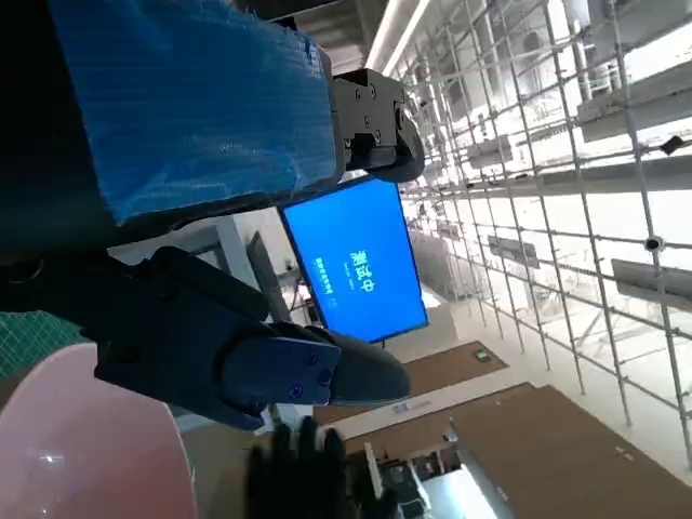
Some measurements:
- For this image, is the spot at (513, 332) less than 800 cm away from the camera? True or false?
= True
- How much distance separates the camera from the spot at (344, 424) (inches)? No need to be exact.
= 151
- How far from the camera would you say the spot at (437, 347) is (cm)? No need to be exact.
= 480
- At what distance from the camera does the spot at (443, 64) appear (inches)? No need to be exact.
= 181
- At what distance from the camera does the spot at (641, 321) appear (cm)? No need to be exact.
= 288
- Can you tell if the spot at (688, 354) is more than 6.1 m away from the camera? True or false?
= False
